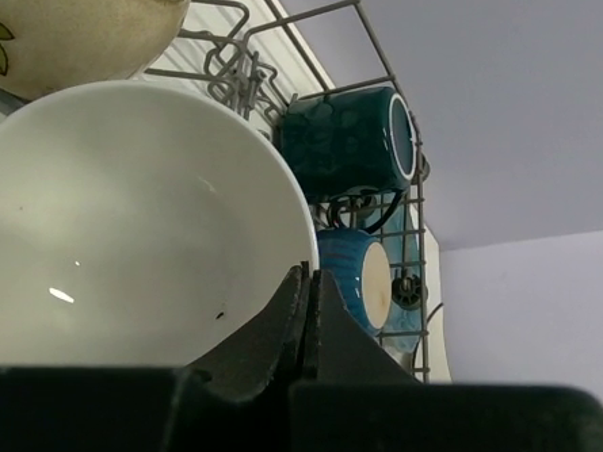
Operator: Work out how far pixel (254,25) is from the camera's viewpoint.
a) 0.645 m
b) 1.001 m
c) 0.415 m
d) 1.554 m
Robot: c) 0.415 m
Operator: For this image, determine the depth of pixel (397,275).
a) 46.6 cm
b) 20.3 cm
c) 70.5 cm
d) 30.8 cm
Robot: a) 46.6 cm
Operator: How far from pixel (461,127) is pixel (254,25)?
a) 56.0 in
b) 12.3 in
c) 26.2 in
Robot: b) 12.3 in
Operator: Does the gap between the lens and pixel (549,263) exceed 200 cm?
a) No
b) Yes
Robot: a) No
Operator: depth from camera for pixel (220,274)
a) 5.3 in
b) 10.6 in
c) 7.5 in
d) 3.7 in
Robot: c) 7.5 in
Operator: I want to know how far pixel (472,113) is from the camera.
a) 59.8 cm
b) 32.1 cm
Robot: a) 59.8 cm
